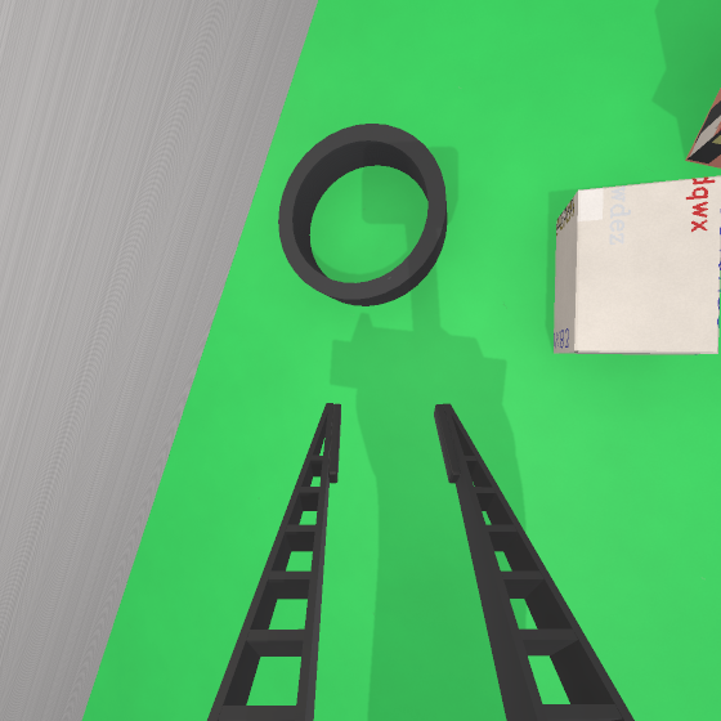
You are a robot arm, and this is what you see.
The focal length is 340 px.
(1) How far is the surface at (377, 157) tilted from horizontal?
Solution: 90°
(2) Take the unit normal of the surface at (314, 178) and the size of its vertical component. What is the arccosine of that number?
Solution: 89°
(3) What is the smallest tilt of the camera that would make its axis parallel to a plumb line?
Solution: 16°
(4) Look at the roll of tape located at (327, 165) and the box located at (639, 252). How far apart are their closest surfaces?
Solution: 2.2 in
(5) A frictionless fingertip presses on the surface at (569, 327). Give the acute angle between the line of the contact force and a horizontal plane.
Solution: 1°
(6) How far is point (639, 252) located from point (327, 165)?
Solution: 6.3 in
